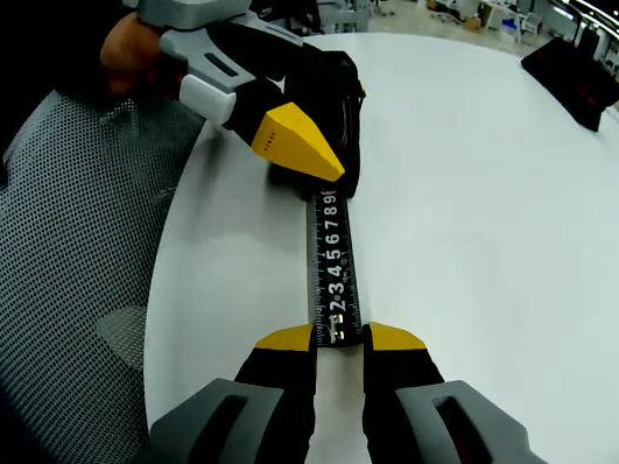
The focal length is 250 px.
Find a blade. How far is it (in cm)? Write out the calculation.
Location: (332, 260)
Edge pixels: (309, 269), (353, 267)
Size in pixels = √((353 − 309)² + (269 − 267)²) = 44 px
Physical size ≈ 2.4 cm
Depth = focal length × physical size ÷ size in pixels = 250 × 2.4 ÷ 44 = 13.6 cm
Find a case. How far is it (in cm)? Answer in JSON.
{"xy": [328, 117], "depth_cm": 14.4}
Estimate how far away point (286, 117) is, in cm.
12.0
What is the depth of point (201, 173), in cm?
19.9
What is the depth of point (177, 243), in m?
0.157
